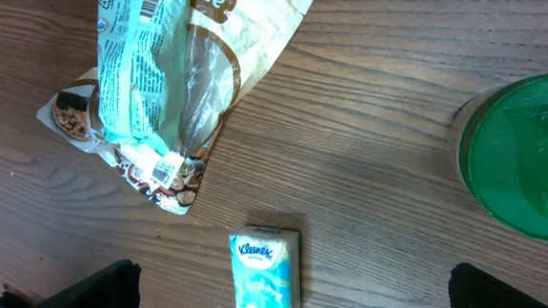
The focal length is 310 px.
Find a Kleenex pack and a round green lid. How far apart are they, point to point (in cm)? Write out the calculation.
Kleenex pack: pixel (265, 278), depth: about 23.6 cm
Round green lid: pixel (538, 157), depth: about 11.7 cm
Offset across the image: about 14.9 cm
Depth offset = 23.6 - 11.7 = 11.9 cm
Total distance = sqrt(offset across the image^2 + depth offset^2) = sqrt(14.9^2 + 11.9^2) = 19.1 cm
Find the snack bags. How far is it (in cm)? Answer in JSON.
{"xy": [163, 90], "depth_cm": 20.9}
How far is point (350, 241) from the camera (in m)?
0.24
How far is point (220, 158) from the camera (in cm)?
26.7
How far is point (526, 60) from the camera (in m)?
0.18
